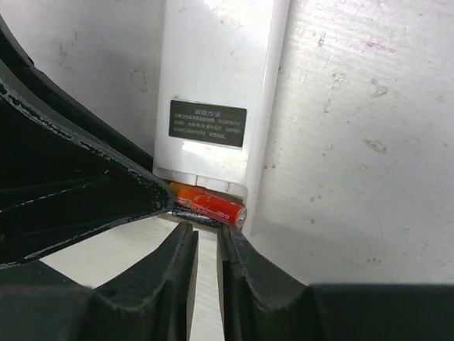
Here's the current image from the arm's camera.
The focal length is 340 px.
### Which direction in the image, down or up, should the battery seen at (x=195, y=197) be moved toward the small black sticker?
up

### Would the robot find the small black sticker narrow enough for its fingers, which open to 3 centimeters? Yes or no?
yes

